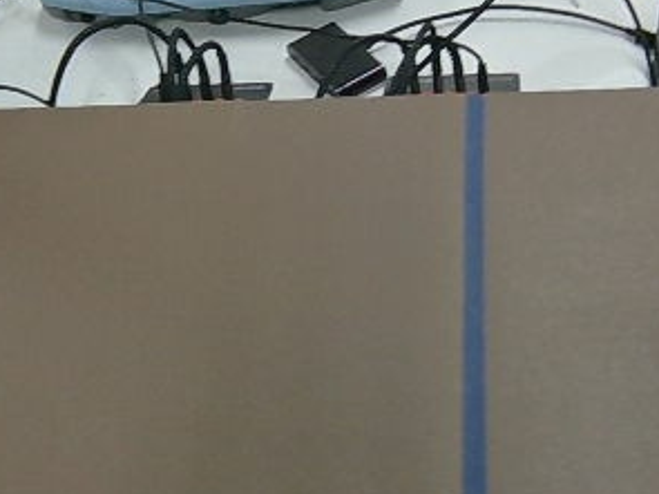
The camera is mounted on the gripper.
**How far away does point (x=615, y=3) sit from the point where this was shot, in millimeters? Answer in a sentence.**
The estimated depth of point (x=615, y=3) from the camera is 764mm.

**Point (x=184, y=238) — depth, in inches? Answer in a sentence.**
The camera sees point (x=184, y=238) at a depth of 21.2in.

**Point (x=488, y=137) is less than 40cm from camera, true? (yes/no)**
No.

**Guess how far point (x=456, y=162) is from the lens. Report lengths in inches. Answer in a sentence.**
The z-distance from the camera to point (x=456, y=162) is 21.5in.

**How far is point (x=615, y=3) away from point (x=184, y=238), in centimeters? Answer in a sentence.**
Between point (x=615, y=3) and point (x=184, y=238), the distance is 40.8cm.

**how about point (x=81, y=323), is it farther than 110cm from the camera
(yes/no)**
No.

